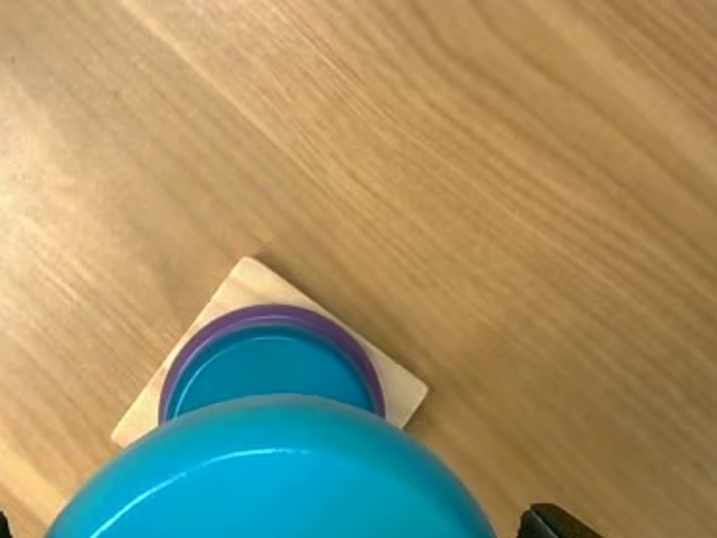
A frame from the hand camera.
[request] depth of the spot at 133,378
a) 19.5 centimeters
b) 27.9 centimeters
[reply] b
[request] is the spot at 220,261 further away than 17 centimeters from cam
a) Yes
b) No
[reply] a
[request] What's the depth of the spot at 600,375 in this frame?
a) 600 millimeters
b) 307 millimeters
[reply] b
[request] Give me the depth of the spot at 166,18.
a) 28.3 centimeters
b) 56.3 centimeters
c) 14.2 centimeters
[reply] a
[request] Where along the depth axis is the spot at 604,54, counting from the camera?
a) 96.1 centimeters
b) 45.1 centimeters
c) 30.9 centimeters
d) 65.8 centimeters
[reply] c
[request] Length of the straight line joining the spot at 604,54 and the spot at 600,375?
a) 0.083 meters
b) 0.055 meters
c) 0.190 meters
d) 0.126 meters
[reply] d
